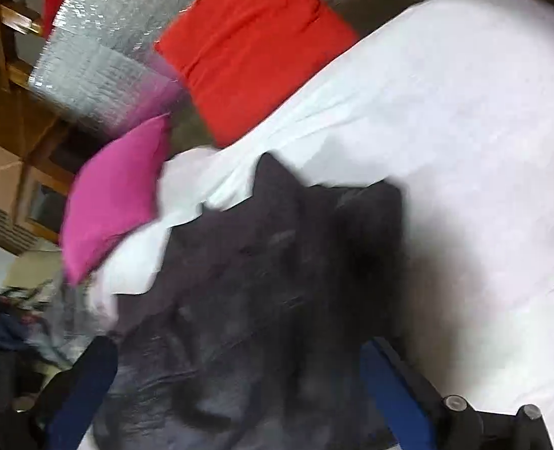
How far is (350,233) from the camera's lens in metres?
0.23

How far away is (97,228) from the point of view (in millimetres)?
590

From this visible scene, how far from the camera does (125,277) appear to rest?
669 mm

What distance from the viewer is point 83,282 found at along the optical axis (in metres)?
0.73

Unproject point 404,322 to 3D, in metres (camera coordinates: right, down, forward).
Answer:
(0.094, 0.068, 0.204)

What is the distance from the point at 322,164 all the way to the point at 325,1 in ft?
1.75

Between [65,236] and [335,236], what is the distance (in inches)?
28.72

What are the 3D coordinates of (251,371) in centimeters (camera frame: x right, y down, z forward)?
(-1.9, 11.8, 23.0)

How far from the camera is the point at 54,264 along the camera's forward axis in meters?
0.94

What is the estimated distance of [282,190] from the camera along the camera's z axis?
1.121ft

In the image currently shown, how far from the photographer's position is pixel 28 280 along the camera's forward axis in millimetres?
863

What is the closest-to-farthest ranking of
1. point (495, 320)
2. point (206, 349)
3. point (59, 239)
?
point (495, 320) → point (206, 349) → point (59, 239)

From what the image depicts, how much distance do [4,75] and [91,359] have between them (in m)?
1.25

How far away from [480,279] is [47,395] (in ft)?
0.78

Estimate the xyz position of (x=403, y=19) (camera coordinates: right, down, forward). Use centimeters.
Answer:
(22.6, -35.2, 41.4)

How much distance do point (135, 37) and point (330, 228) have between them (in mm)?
797

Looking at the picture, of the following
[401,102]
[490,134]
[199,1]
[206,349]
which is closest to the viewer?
[490,134]

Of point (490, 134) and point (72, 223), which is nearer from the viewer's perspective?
point (490, 134)

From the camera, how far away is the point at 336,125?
0.40 meters

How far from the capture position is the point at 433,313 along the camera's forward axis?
19.3cm

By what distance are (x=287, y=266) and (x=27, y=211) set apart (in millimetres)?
1135

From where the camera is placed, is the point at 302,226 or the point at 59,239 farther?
the point at 59,239

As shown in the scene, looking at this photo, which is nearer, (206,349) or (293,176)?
(206,349)
